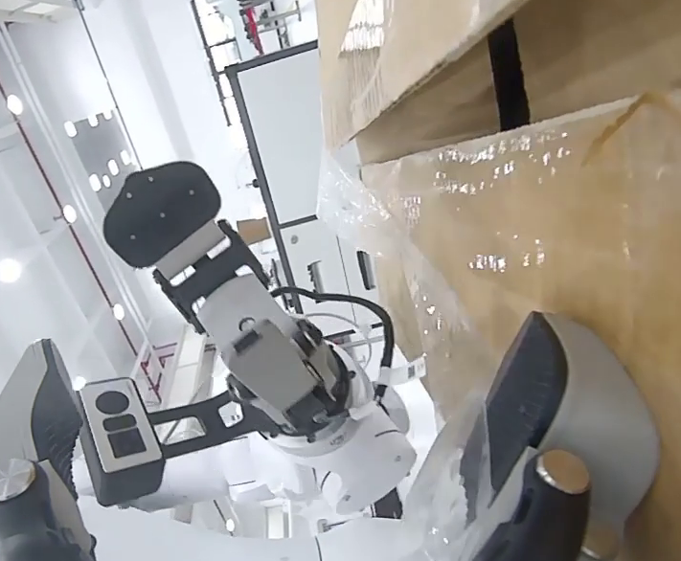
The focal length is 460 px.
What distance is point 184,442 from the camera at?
10.2 in
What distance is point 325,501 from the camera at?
13.1 in
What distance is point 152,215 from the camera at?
8.6 in
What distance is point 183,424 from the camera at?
12.0 in
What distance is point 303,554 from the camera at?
19.7 in
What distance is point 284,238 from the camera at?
43.7 in
